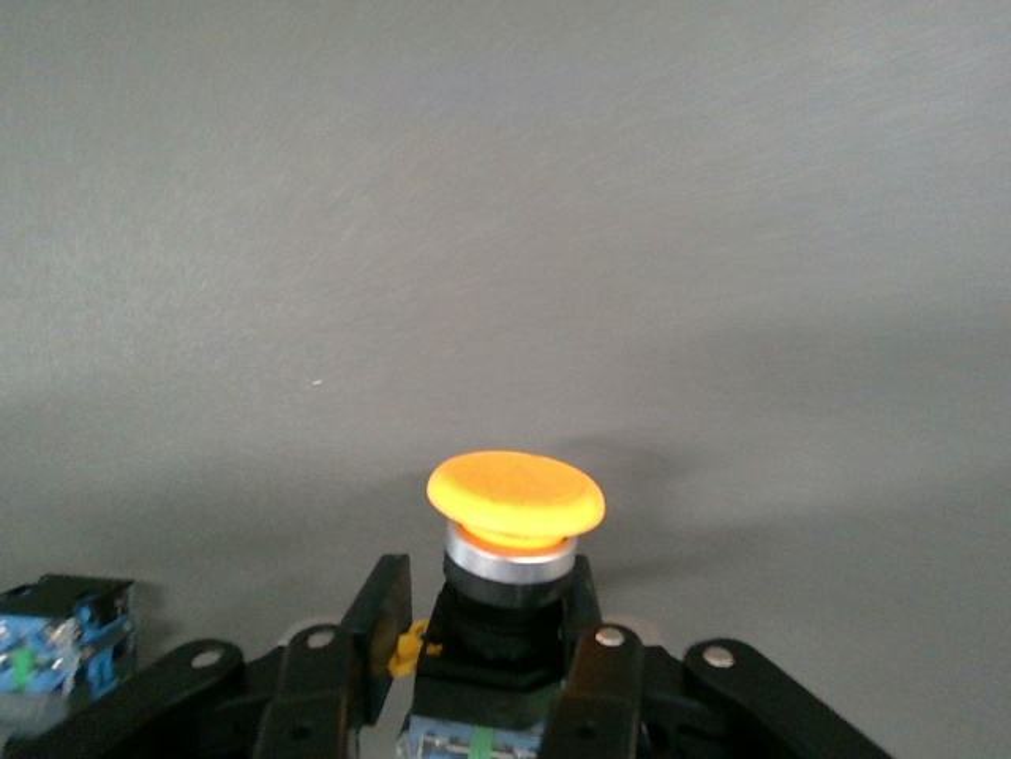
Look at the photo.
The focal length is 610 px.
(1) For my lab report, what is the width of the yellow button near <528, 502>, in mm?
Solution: 39 millimeters.
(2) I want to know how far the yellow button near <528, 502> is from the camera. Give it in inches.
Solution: 5.1 inches.
